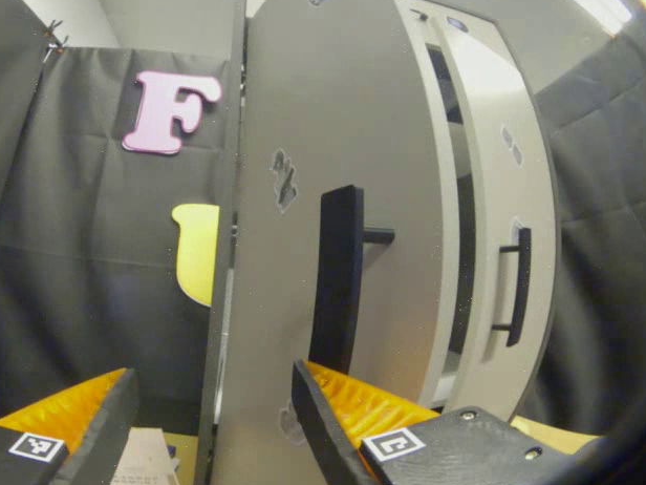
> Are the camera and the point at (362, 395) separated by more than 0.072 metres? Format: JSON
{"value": true}
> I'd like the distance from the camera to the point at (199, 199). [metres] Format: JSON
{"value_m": 0.960}
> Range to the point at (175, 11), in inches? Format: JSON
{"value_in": 68.7}
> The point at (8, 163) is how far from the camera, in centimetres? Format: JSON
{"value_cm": 64.1}
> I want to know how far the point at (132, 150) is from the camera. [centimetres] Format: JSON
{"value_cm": 89.9}
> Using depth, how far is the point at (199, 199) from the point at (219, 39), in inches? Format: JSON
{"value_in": 86.2}
